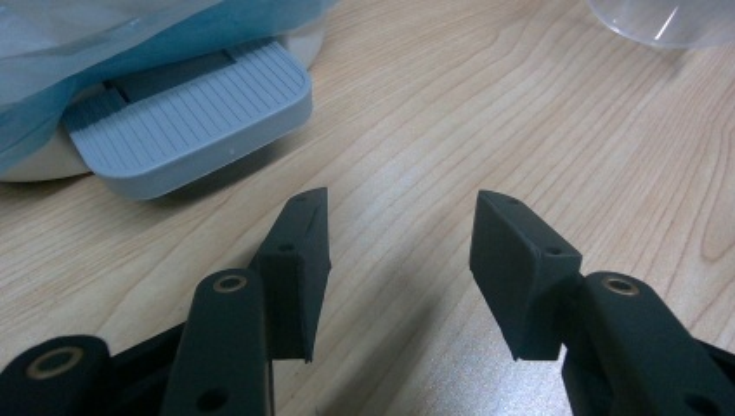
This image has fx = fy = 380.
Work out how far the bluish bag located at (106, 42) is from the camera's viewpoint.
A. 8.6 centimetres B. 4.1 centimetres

A

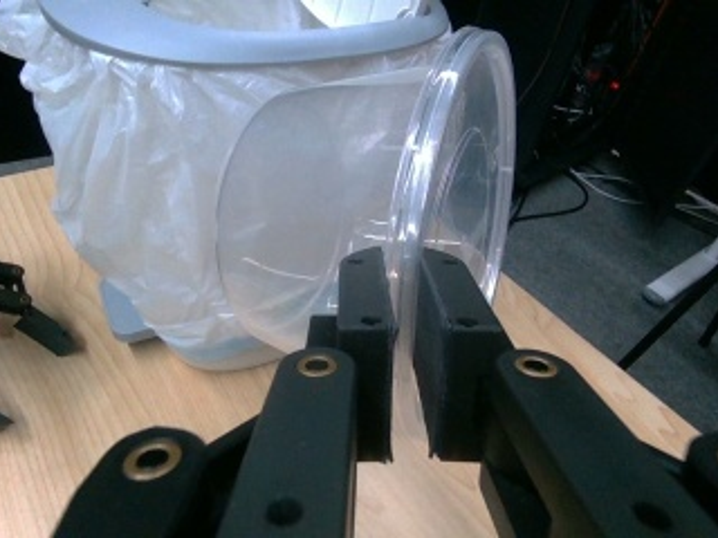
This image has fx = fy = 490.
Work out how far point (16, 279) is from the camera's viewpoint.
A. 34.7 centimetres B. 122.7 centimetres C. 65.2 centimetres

A

